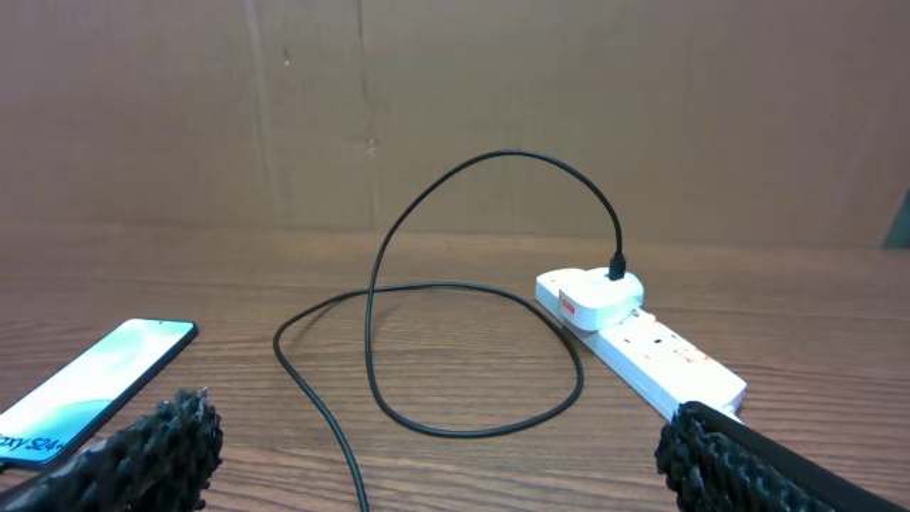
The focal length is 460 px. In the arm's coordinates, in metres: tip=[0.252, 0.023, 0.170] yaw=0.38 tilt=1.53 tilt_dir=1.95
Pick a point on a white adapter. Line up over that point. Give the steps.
White adapter: at (597, 295)
Going straight down, the gripper lands: below the image
Gap right in the image ≈ 0.121 m
Gap up in the image ≈ 0.261 m
Image right, in the arm's axes = (cos(yaw), sin(yaw)) = (cos(0.38), sin(0.38)) = (0.929, 0.371)
Image up, in the arm's axes = (-sin(yaw), cos(yaw)) = (-0.371, 0.929)
Move = gap right × image right + gap up × image up = 0.121 × (0.929, 0.371) + 0.261 × (-0.371, 0.929) = (0.016, 0.287) m
Target = tip + move = (0.252, 0.023) + (0.016, 0.287) = (0.268, 0.310) m
Distance to move = √(0.016² + 0.287²) = 0.287 m
Already lined up (within 0.02 m)? 0.287 ≥ 0.02, so no
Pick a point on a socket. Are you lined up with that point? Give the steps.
Socket: at (661, 349)
Going straight down, the gripper lands: below the image
Gap right in the image ≈ 0.166 m
Gap up in the image ≈ 0.224 m
Image right, in the arm's axes = (cos(yaw), sin(yaw)) = (cos(0.38), sin(0.38)) = (0.929, 0.371)
Image up, in the arm's axes = (-sin(yaw), cos(yaw)) = (-0.371, 0.929)
Move = gap right × image right + gap up × image up = 0.166 × (0.929, 0.371) + 0.224 × (-0.371, 0.929) = (0.071, 0.270) m
Target = tip + move = (0.252, 0.023) + (0.071, 0.270) = (0.323, 0.293) m
Distance to move = √(0.071² + 0.270²) = 0.279 m
Lined up (within 0.02 m)? 0.279 ≥ 0.02, so no
